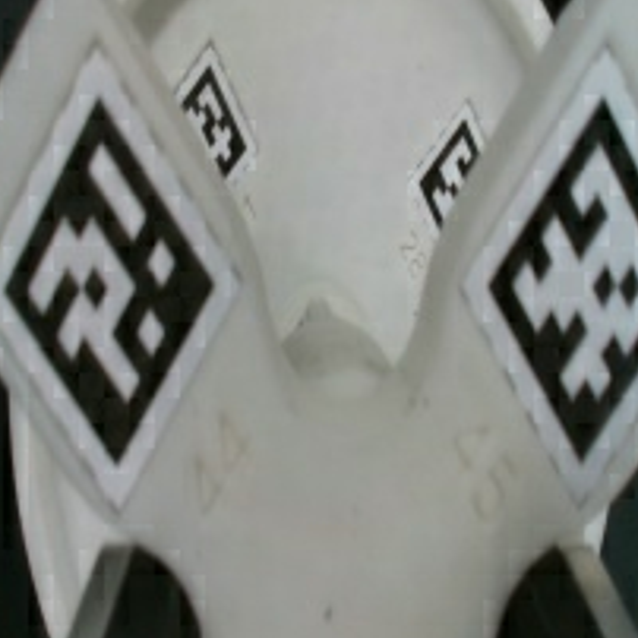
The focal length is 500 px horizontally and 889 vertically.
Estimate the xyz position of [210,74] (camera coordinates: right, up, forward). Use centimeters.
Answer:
(-3.7, 4.7, 17.1)

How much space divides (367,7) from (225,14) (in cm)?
4.9

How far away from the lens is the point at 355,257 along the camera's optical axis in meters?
0.178

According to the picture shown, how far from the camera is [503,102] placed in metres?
0.178

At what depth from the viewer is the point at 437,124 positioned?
0.580 feet

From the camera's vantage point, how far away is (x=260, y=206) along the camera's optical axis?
0.176 meters

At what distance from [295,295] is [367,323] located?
0.027 meters

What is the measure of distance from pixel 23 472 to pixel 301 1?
0.421ft

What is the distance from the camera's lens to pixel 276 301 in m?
0.178

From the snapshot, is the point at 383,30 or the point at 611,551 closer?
the point at 383,30

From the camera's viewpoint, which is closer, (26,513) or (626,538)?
(26,513)

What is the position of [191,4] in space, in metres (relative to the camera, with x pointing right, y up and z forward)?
(-0.043, 0.060, 0.169)

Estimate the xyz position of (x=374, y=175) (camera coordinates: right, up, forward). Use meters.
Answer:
(0.020, 0.029, 0.177)

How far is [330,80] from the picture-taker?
17.4 cm

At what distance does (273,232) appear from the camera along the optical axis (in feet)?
0.580

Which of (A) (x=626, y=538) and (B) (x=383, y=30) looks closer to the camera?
(B) (x=383, y=30)

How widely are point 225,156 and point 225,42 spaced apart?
0.022 metres

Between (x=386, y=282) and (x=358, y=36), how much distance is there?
0.162 ft

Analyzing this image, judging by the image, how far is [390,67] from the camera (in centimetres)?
17.5

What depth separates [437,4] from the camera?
0.174 m

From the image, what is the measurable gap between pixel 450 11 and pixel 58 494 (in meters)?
0.164
